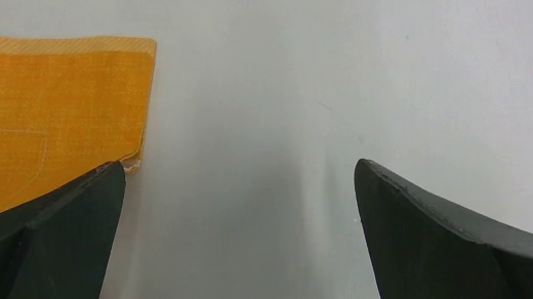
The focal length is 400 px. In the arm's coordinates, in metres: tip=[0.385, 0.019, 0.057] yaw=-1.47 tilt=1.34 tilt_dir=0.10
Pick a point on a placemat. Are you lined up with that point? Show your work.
Placemat: at (14, 110)
Spot straight below the gripper: (237, 200)
Error right in the picture ≈ -0.115 m
Error up in the picture ≈ 0.046 m
Picture right, in the arm's axes = (cos(yaw), sin(yaw)) = (cos(-1.47), sin(-1.47)) = (0.101, -0.995)
Picture up, in the arm's axes = (-sin(yaw), cos(yaw)) = (0.995, 0.101)
Move = error right × picture right + error up × picture up = -0.115 × (0.101, -0.995) + 0.046 × (0.995, 0.101) = (0.034, 0.119) m
Target = tip + move = (0.385, 0.019) + (0.034, 0.119) = (0.419, 0.138) m
Distance to move = √(0.034² + 0.119²) = 0.124 m
Lined up (within 0.02 m)? 0.124 ≥ 0.02, so no
